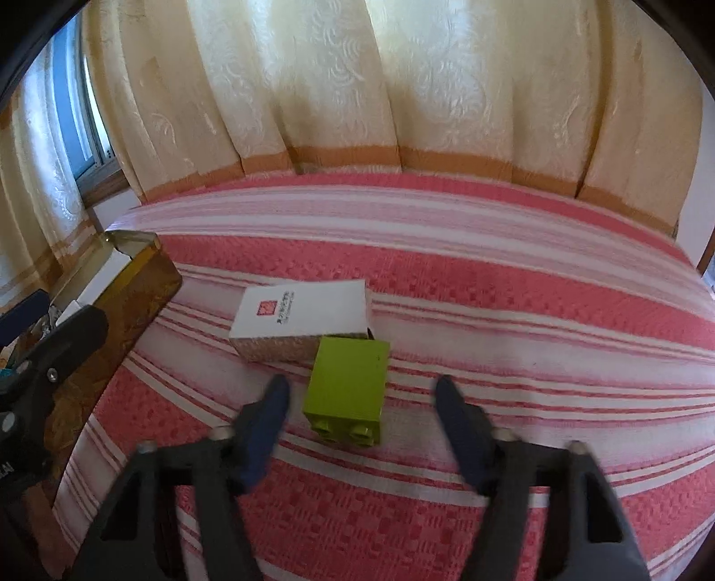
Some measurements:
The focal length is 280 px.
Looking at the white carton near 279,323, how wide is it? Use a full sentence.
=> The span of the white carton near 279,323 from edge to edge is 0.045 metres.
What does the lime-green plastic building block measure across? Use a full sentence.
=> The lime-green plastic building block measures 0.031 metres across.
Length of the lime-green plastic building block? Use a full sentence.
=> The estimate for the length of the lime-green plastic building block is 0.046 metres.
